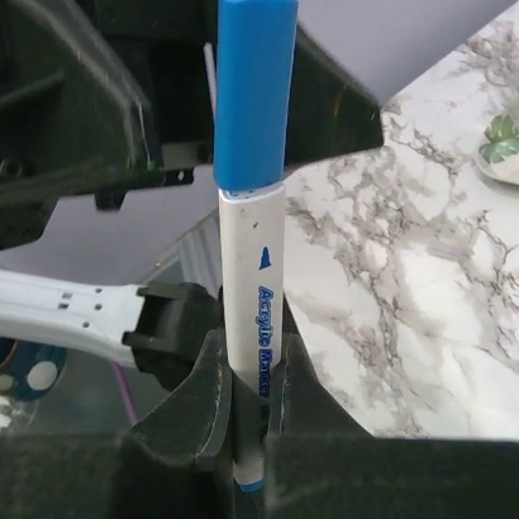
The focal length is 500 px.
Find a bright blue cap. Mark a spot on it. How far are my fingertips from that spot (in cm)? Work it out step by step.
Where the fingertips would meet: at (261, 345), depth ≈ 14.9 cm
Bright blue cap: at (257, 14), depth ≈ 6.9 cm
Ahead = object depth − fingertip depth = 6.9 − 14.9 = -8.0 cm
Right of the fingertips ≈ 0.3 cm
Down from the fingertips ≈ -5.7 cm
Distance = √(ahead² + right² + down²) = √((-8.0)² + 0.3² + (-5.7)²) = 9.8 cm
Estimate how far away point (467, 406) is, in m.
0.390
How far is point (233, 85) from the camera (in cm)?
7.5
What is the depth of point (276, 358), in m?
0.112
